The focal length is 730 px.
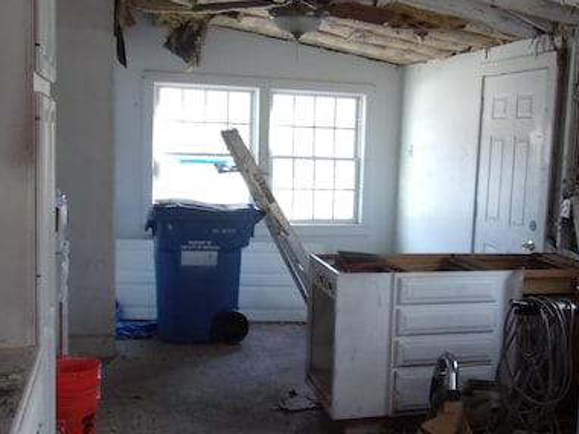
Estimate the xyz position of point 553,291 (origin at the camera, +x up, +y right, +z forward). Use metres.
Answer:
(-0.43, 1.51, 4.06)

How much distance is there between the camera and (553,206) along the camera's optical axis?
4.65 metres

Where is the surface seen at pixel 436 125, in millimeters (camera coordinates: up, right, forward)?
(805, 1294, 6357)

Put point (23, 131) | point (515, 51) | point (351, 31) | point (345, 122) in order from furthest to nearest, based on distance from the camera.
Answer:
point (345, 122), point (351, 31), point (515, 51), point (23, 131)

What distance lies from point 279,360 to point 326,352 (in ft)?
3.99

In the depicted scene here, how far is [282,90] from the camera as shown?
273 inches

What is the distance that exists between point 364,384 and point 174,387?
1.37 m

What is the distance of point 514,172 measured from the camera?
5.14m

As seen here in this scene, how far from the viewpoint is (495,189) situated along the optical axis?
5.41 m

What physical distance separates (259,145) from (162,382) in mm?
2820

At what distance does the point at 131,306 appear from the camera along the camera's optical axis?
20.6 feet

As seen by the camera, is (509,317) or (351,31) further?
(351,31)

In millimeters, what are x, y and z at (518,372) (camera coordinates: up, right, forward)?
(-772, 1136, 3535)

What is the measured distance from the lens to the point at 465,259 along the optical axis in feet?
14.3

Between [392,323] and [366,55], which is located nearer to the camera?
[392,323]

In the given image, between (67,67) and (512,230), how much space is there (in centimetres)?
326

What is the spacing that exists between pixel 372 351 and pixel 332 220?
11.5ft

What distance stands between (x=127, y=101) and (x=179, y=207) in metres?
1.56

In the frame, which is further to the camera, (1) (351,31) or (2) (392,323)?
(1) (351,31)

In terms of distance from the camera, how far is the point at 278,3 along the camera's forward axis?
13.3 ft

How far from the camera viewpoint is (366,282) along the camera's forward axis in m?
3.79

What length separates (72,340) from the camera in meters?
5.22

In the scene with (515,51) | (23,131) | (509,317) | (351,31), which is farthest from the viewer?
(351,31)
